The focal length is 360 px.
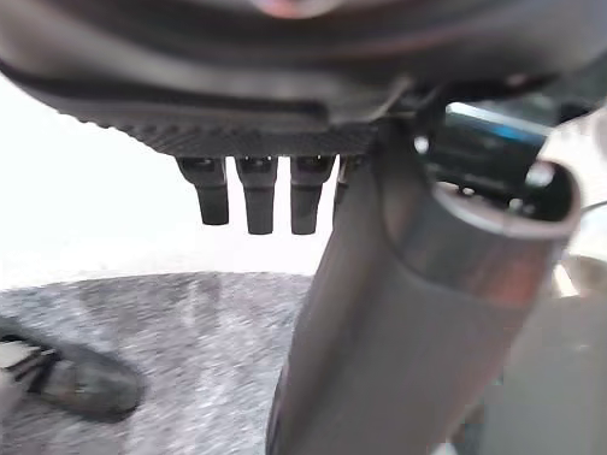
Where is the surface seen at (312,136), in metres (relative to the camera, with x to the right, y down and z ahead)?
(0.002, -0.019, 0.077)

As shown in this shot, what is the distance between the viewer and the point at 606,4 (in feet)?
0.15

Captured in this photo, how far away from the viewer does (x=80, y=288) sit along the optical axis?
43.4 cm

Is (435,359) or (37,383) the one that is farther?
(37,383)

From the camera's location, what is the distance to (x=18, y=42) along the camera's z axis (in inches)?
1.91

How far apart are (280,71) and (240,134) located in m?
0.03

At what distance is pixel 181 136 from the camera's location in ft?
0.25

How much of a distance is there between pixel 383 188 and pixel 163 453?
0.49 meters

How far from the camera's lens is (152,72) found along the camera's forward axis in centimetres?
5.2

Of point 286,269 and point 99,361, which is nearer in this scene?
point 99,361

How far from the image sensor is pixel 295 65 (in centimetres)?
5.2

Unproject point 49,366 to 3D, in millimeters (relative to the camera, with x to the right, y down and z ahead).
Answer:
(-269, 148, 366)

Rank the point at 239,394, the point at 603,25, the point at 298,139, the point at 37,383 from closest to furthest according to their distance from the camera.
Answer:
the point at 603,25, the point at 298,139, the point at 37,383, the point at 239,394

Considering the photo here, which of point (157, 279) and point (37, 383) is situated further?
point (157, 279)

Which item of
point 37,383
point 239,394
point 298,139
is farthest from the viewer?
point 239,394

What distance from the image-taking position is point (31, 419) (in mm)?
382

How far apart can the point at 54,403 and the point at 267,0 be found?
1.557 ft

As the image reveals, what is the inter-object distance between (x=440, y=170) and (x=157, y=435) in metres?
0.49

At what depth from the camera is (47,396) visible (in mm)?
367

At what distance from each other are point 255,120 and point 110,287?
0.46 meters

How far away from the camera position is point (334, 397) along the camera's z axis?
0.07 metres

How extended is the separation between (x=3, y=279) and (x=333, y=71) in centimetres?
51.0

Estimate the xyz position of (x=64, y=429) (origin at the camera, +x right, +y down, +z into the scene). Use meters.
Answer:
(-0.272, 0.230, 0.390)
